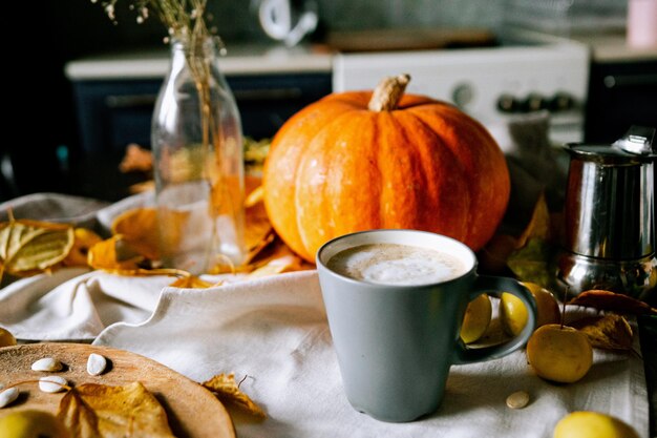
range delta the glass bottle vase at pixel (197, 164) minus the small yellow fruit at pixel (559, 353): 267 mm
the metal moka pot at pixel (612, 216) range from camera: 940 mm
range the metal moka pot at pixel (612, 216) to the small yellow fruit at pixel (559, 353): 156 mm
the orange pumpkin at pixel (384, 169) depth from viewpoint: 1008 mm
